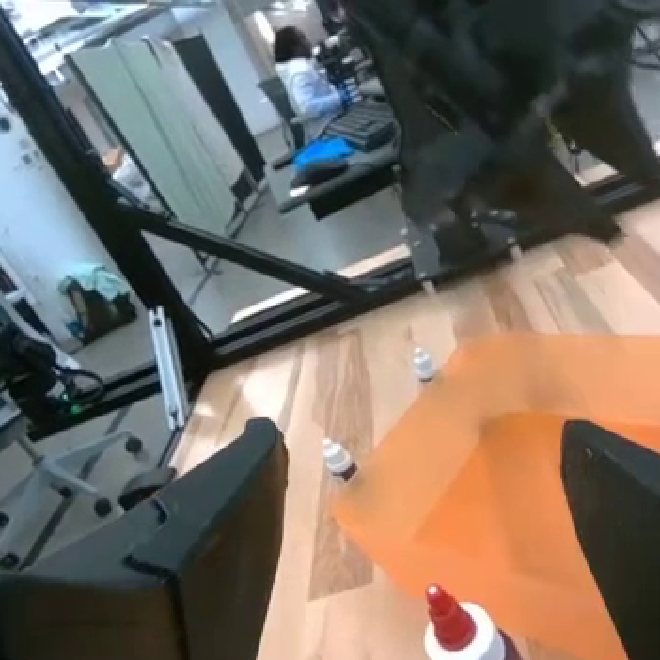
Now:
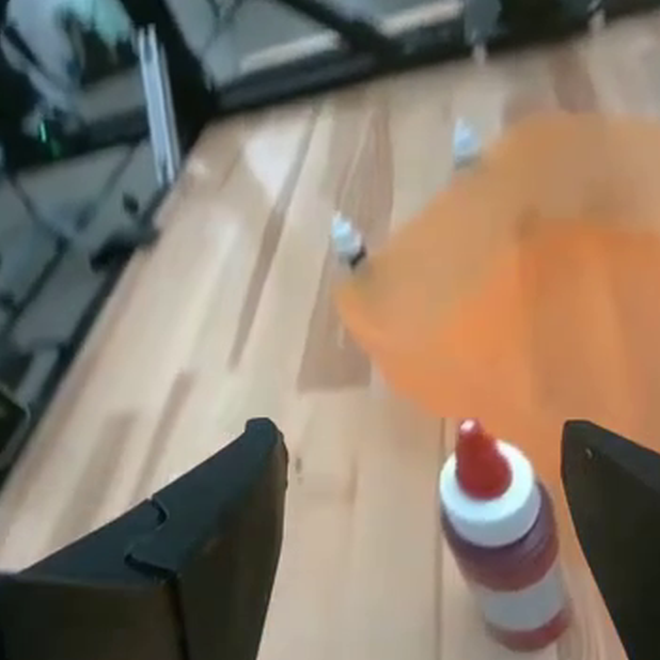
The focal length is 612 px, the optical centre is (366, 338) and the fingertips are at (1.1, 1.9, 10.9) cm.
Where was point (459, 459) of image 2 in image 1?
[434, 620]
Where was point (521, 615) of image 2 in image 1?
out of view
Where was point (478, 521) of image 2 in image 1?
out of view
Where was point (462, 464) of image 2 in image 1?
[436, 623]
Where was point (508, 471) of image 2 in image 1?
[472, 624]
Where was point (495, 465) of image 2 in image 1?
[461, 620]
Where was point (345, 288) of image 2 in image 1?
[340, 500]
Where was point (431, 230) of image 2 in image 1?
[407, 439]
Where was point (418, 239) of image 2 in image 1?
[397, 449]
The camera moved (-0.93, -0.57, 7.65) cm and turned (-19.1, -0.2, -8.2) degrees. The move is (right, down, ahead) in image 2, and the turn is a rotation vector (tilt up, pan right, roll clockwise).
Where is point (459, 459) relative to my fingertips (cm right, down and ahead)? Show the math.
In image 1: (434, 620)
Lens distortion: small
With the camera's turn undone = (434, 620) rotated by (19.1, 0.2, 8.2) degrees = (407, 405)
Shift in y = 405 - 459 = -54 px
Pixels from centre = 405 - 338 = 67 px
Depth = (focal length * move down - pixels from centre * move ahead) / shift = (612 * (-0.57) - 67 * 7.65) / (-54) = (-348.84 - 512.55) / (-54) = -861.39 / (-54) = 16.0 cm
Right of the camera = (x - centre x) * depth / focal length = (459 - 366) * 16.0 / 612 = 2.4 cm
Down from the camera = (y - centre y) * depth / focal length = (459 - 338) * 16.0 / 612 = 3.2 cm
Offset = (right, down, depth) - fingertips = (2.4, 3.2, 16.0) - (1.1, 1.9, 10.9) = (1.3, 1.3, 5.1) cm
Between the fingers? no
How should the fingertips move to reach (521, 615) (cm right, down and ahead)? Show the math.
In image 1: out of view, so can't triangulate
Estimated depth: about 20.2 cm
Right of the camera = (x - centre x) * depth / focal length = (521 - 366) * 20.2 / 612 = 5.1 cm
Down from the camera = (y - centre y) * depth / focal length = (615 - 338) * 20.2 / 612 = 9.1 cm
Offset = (right, down, depth) - fingertips = (5.1, 9.1, 20.2) - (1.1, 1.9, 10.9) = (4.0, 7.2, 9.3) cm
Between the fingers? no
